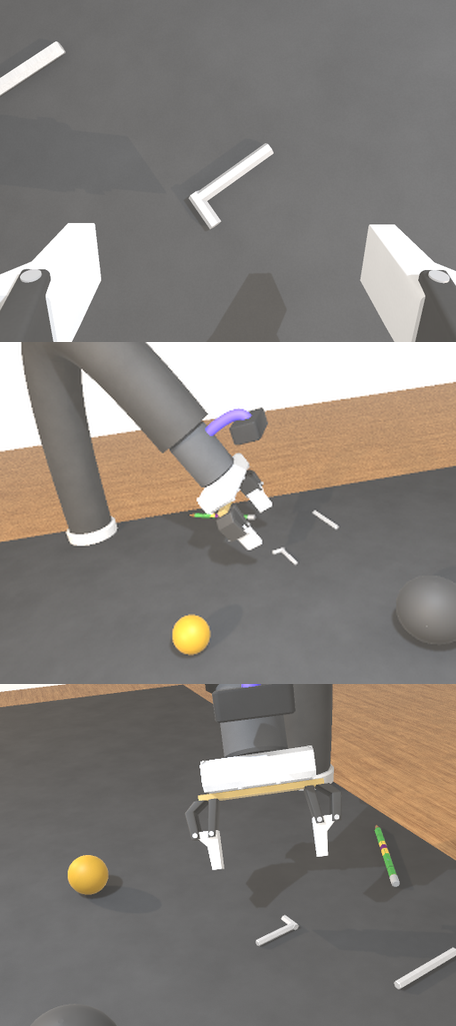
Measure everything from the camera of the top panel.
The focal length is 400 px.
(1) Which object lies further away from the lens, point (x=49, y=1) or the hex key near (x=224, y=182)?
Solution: point (x=49, y=1)
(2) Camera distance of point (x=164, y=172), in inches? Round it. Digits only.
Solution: 8
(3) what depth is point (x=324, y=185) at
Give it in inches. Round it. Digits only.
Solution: 7
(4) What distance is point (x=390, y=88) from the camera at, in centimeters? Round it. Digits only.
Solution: 19
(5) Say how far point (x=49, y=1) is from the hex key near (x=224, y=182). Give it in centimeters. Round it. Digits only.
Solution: 14
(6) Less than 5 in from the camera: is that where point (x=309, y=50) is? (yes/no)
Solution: No.
